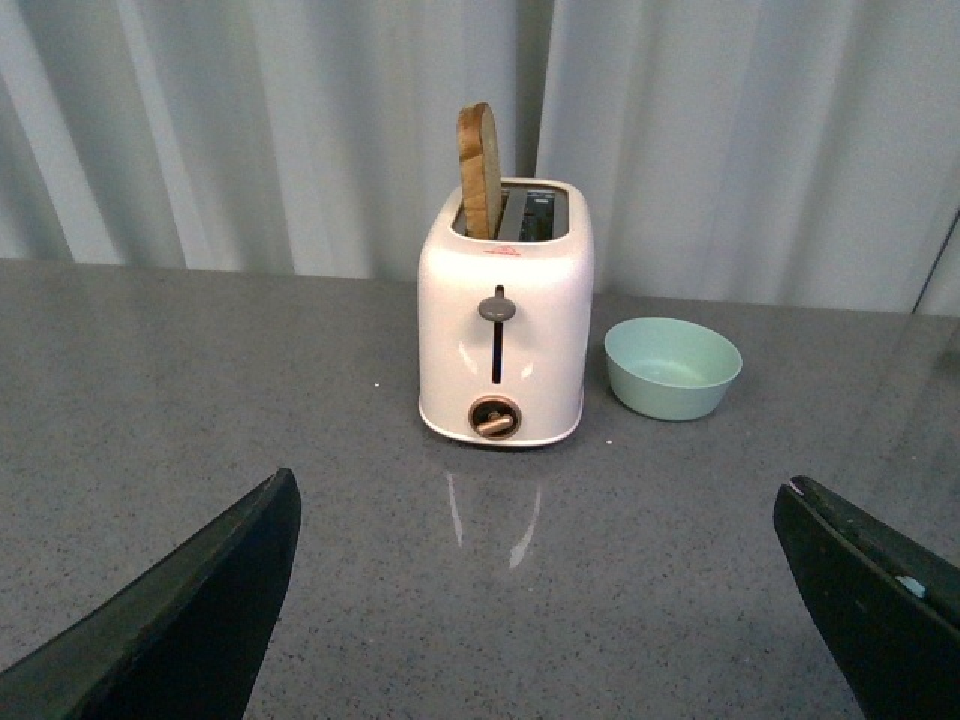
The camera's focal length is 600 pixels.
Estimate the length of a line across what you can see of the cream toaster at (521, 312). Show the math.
Physical span ≈ 11.9 cm
Endpoints: (419, 307), (588, 316)
Apparent span = √((588 - 419)² + (316 - 307)²) = 169 px
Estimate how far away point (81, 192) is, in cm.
73.5
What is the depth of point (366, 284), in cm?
76.1
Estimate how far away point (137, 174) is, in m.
0.736
